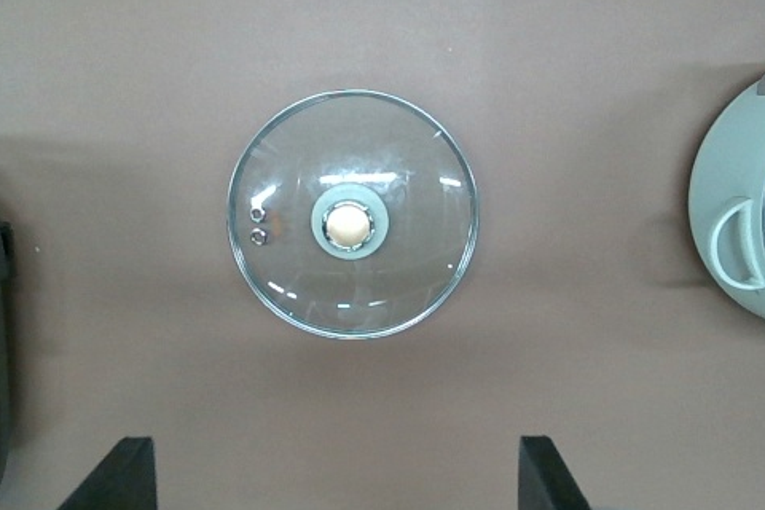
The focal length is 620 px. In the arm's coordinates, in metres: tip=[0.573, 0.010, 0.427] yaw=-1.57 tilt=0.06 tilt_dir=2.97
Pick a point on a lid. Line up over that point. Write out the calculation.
Lid: at (353, 201)
Spot straight below the gripper: (370, 225)
Error right in the picture ≈ -0.015 m
Error up in the picture ≈ 0.020 m
Picture right, in the arm's axes = (cos(yaw), sin(yaw)) = (cos(-1.57), sin(-1.57)) = (0.001, -1.000)
Picture up, in the arm's axes = (-sin(yaw), cos(yaw)) = (1.000, 0.001)
Move = error right × picture right + error up × picture up = -0.015 × (0.001, -1.000) + 0.020 × (1.000, 0.001) = (0.020, 0.015) m
New position = tip + move = (0.573, 0.010) + (0.020, 0.015) = (0.593, 0.025) m
Length of the move = √(0.020² + 0.015²) = 0.025 m
Lined up already (within 0.02 m)? 0.025 ≥ 0.02, so no
